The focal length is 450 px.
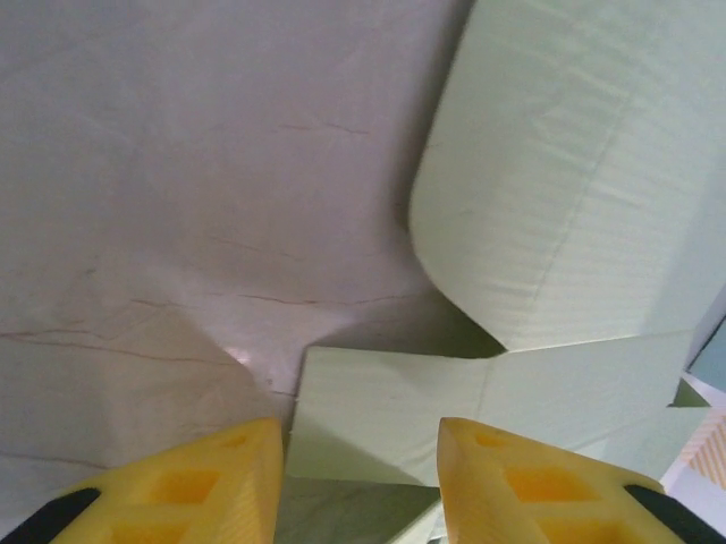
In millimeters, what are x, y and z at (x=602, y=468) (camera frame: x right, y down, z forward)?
(38, 30, 68)

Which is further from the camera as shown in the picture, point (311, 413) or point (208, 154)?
point (311, 413)

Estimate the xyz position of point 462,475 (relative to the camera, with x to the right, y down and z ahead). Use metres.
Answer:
(0.018, 0.034, 0.075)

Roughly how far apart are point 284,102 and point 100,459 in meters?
0.07

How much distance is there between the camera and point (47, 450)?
74 millimetres

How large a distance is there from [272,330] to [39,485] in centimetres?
4.8

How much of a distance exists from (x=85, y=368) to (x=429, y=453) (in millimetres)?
82

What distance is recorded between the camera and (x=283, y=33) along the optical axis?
65 millimetres

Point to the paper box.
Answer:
(567, 204)

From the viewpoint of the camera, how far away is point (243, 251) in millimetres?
78

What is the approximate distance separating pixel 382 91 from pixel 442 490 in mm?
78

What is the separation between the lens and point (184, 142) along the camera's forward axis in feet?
0.21

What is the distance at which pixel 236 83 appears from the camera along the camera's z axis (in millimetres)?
65

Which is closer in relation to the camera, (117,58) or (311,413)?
(117,58)

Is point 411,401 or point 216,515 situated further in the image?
point 411,401

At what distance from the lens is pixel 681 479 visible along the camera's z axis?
2.011ft

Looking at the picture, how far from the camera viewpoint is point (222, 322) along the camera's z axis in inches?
3.24

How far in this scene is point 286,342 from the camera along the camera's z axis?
9.3cm
